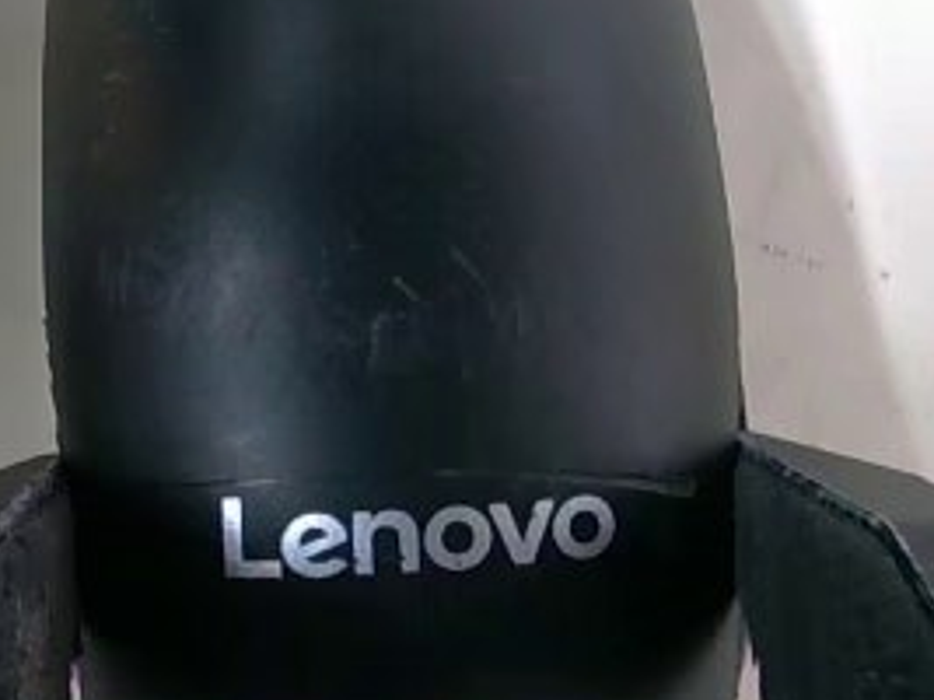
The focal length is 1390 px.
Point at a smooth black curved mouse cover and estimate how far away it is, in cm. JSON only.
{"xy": [393, 351], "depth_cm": 9.3}
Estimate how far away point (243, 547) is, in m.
0.092
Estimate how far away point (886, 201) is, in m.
0.147
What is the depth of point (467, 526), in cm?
9.0
